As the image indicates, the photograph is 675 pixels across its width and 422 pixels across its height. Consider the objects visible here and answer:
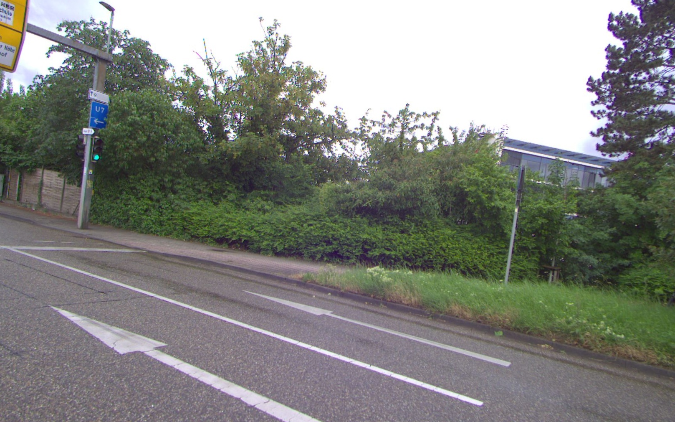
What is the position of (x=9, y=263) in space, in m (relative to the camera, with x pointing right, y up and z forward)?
(-6.03, -0.92, 7.65)

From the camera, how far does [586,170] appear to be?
207 ft

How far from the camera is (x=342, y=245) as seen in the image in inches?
564

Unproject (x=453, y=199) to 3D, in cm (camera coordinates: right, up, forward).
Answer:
(421, 40, 1492)

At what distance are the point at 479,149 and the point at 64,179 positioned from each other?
1873 cm

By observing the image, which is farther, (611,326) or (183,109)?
(183,109)

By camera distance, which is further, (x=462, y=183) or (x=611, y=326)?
(x=462, y=183)

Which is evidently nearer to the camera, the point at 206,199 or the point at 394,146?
the point at 206,199

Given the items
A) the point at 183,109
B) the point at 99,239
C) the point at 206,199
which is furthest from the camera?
the point at 183,109

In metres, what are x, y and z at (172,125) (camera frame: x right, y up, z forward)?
(-5.94, 2.96, 15.02)

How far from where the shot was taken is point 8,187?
867 inches

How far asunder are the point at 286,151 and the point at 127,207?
6.89m

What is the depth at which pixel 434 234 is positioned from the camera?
1400cm

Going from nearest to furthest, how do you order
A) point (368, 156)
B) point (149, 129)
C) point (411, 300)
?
point (411, 300), point (149, 129), point (368, 156)

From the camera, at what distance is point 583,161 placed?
2475 inches

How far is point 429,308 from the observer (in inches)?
309

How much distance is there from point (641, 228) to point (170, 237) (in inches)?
703

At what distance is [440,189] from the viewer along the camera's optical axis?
1552cm

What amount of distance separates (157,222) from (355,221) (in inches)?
295

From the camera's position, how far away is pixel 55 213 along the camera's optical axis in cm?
1929

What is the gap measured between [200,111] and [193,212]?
3.86 meters

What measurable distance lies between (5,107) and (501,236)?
28.1 m

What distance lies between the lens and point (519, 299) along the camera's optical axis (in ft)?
24.4
